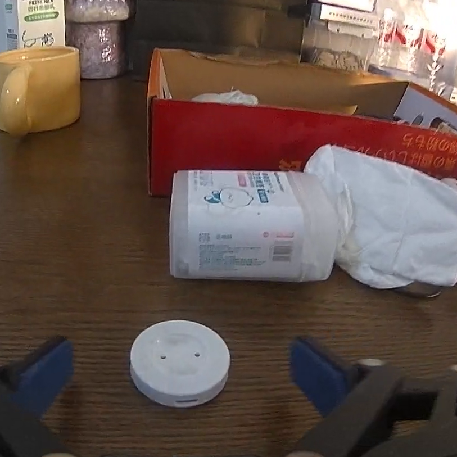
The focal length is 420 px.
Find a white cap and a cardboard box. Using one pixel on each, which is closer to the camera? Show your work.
White cap: at (177, 359), depth ≈ 16.3 cm
Cardboard box: at (249, 143), depth ≈ 26.8 cm
Comparison: 16.3 < 26.8
Closer to the camera: white cap
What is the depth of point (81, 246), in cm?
24.0
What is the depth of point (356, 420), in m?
0.071
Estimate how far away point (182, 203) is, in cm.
20.3
